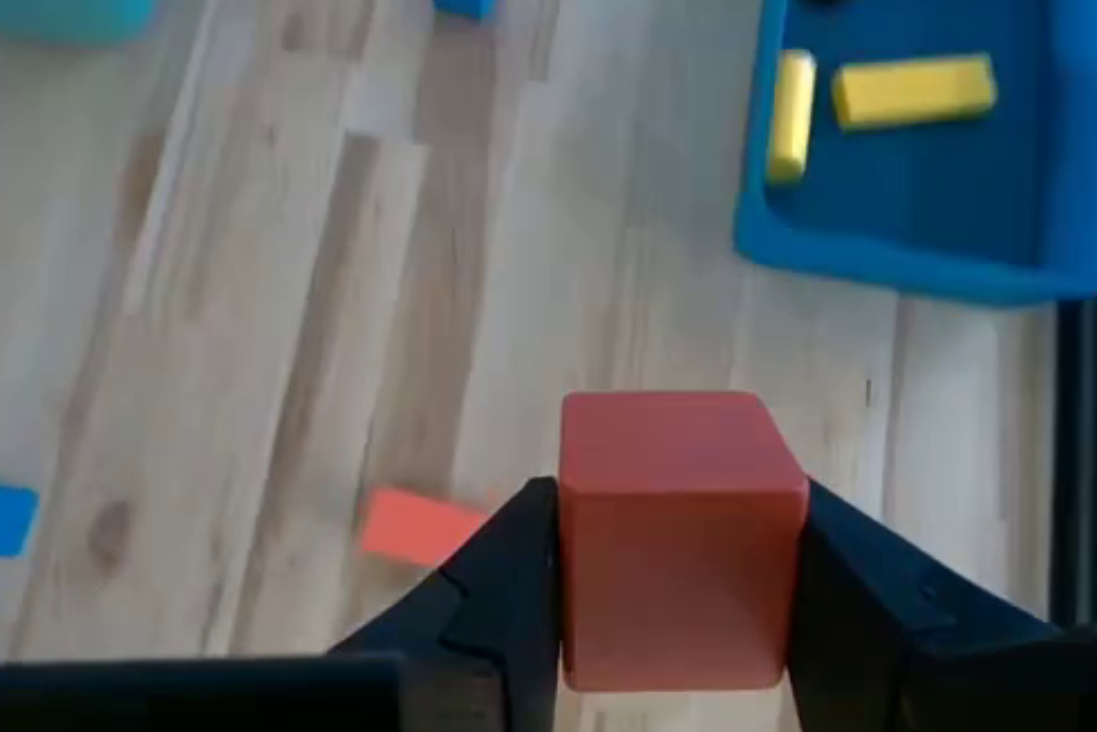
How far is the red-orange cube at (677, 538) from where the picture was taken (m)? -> 0.084 m or so.
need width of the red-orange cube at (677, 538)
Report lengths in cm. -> 2.8 cm, roughly.
